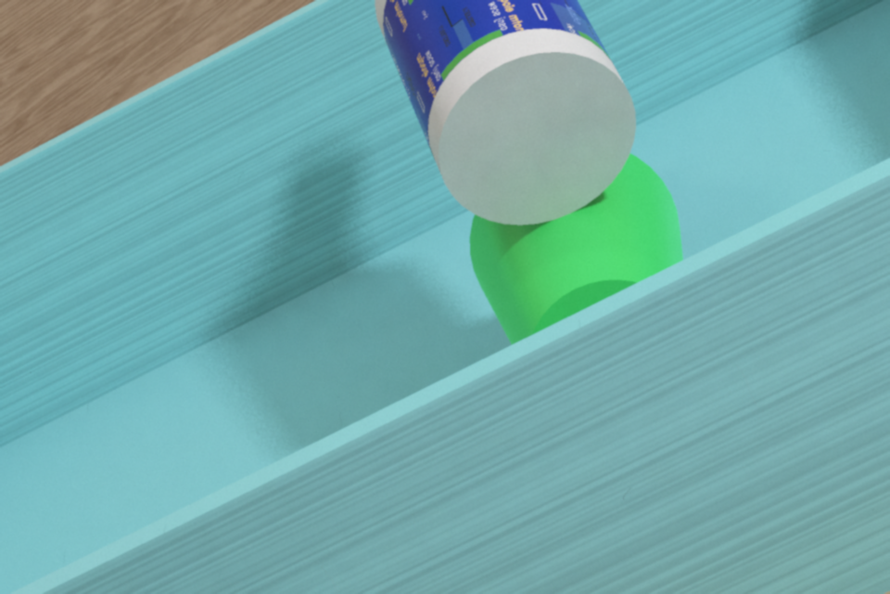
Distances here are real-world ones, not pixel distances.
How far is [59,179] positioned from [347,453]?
0.415 meters

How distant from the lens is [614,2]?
972 millimetres

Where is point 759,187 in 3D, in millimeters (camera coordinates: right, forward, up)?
(125, 889, 44)

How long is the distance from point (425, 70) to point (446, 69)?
0.049 ft

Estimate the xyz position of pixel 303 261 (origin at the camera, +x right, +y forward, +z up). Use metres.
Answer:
(-0.064, 1.014, 0.016)

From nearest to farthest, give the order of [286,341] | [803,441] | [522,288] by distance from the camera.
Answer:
[803,441] < [522,288] < [286,341]

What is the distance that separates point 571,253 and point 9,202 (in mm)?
337

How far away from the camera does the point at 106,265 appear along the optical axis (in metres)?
1.008

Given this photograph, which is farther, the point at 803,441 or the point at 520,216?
the point at 520,216

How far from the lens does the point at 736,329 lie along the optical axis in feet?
1.982

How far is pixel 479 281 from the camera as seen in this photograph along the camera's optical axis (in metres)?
0.824

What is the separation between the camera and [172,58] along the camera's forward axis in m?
4.089

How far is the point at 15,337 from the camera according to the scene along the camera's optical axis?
102.0 cm

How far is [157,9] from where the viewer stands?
159.79 inches

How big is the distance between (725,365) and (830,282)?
0.119 feet

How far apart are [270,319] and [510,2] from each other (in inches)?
11.79

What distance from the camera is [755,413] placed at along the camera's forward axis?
61.6 cm

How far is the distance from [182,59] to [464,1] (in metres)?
3.387

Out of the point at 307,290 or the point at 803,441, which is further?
the point at 307,290

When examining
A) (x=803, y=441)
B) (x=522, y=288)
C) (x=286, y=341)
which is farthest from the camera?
(x=286, y=341)

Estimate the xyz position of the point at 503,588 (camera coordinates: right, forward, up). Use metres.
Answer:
(0.017, 0.634, -0.083)

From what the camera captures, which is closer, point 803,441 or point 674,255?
point 803,441

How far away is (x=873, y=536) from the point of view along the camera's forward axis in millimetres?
635
